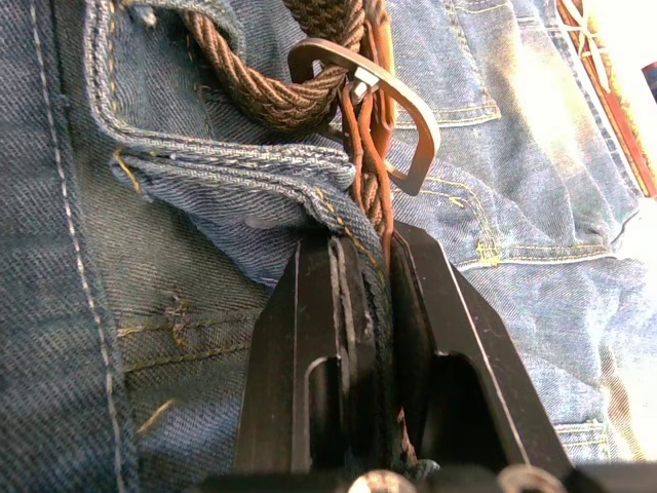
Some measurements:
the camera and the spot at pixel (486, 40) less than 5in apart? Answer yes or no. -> No.
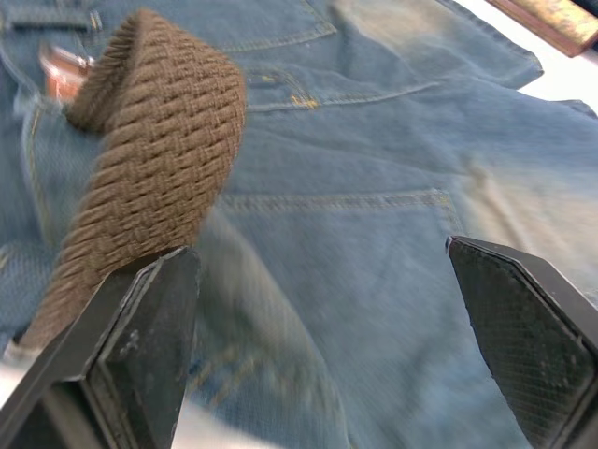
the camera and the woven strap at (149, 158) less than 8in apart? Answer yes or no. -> Yes.
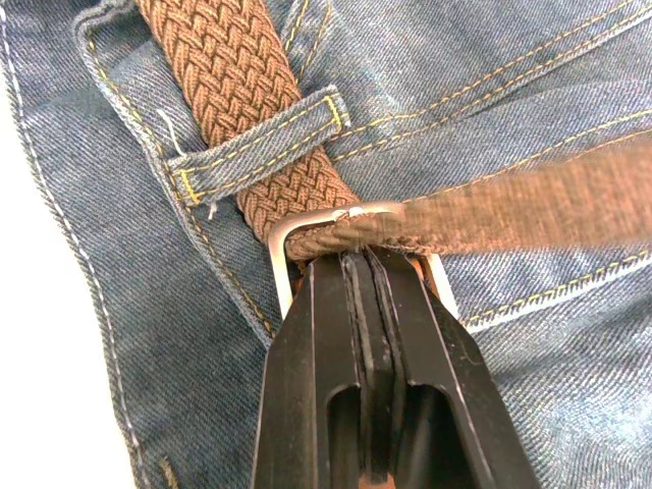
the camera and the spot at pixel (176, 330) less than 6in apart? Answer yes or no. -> Yes.
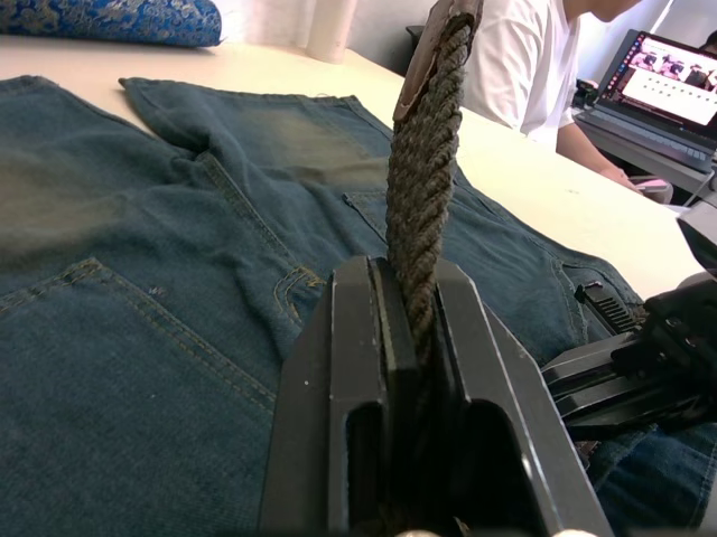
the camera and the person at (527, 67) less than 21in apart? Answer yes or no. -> No.
